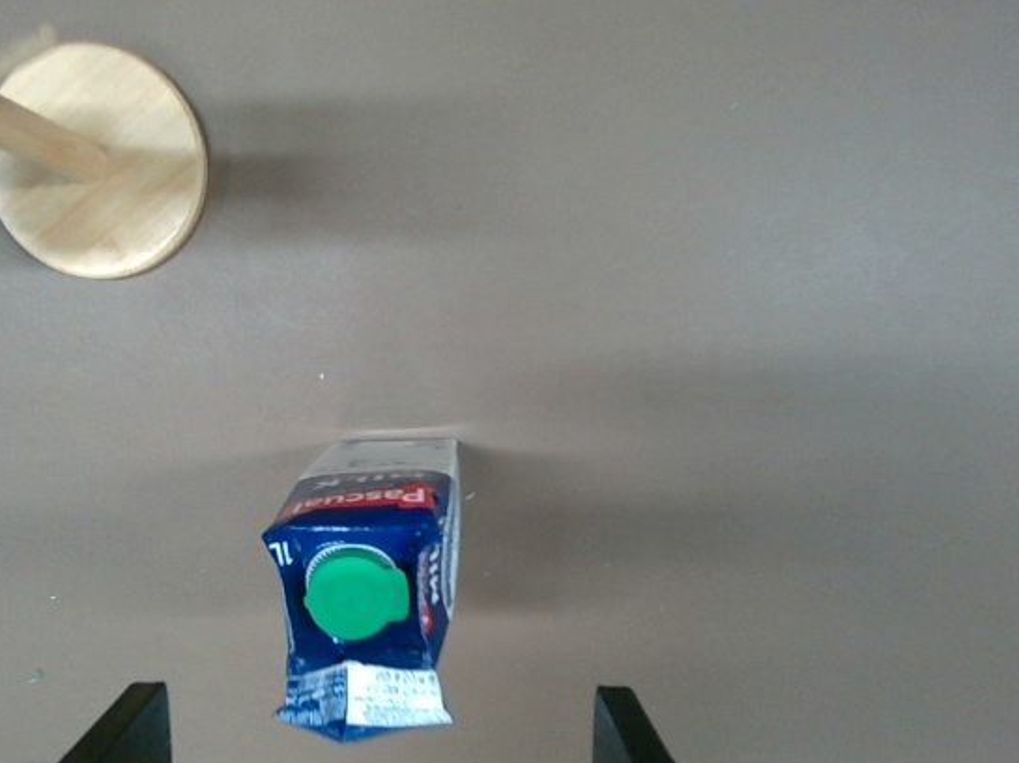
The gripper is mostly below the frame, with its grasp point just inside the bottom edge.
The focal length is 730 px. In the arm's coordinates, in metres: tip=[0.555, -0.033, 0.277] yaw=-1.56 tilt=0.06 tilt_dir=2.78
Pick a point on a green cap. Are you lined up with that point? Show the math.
Green cap: at (356, 591)
Going straight down, the gripper lands at: (402, 597)
Gap right in the image ≈ -0.016 m
Gap up in the image ≈ 0.003 m
Image right, in the arm's axes = (cos(yaw), sin(yaw)) = (cos(-1.56), sin(-1.56)) = (0.011, -1.000)
Image up, in the arm's axes = (-sin(yaw), cos(yaw)) = (1.000, 0.011)
Move = gap right × image right + gap up × image up = -0.016 × (0.011, -1.000) + 0.003 × (1.000, 0.011) = (0.003, 0.016) m
Goal = tip + move = (0.555, -0.033) + (0.003, 0.016) = (0.558, -0.017) m
Length of the move = √(0.003² + 0.016²) = 0.016 m
Lined up (within 0.02 m)? 0.016 < 0.02, so yes
